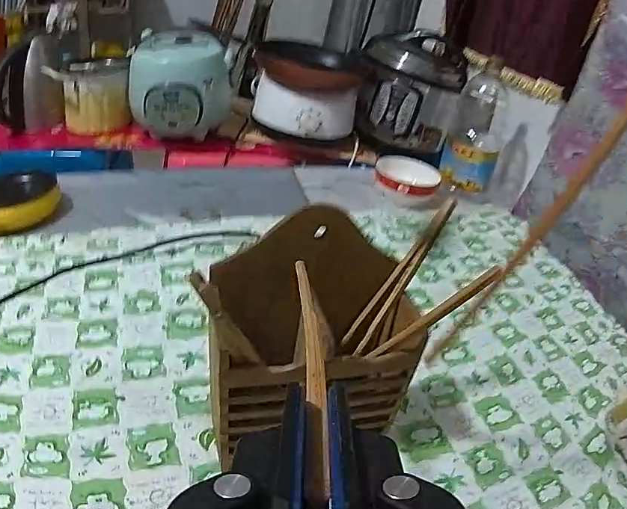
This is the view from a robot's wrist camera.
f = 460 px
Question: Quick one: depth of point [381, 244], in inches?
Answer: 26.2 in

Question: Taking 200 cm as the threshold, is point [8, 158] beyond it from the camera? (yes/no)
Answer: No

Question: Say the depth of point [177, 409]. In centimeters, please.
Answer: 37.5 cm

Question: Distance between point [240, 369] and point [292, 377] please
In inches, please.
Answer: 1.4 in

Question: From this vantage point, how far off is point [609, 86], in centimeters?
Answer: 62.4 cm

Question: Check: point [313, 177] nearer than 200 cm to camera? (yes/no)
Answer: Yes

